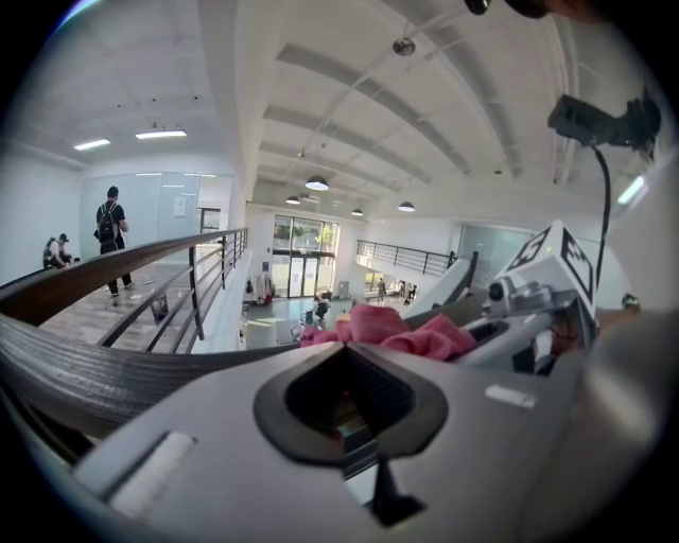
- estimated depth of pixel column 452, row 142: 2.80 metres.
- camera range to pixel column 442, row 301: 3.35 metres.
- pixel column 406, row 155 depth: 3.89 metres.
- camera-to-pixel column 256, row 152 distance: 3.63 metres.
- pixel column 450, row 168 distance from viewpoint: 3.92 metres.
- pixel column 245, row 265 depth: 3.86 metres.
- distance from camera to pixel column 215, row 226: 5.88 metres.
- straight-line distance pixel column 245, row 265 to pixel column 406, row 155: 5.45 metres.
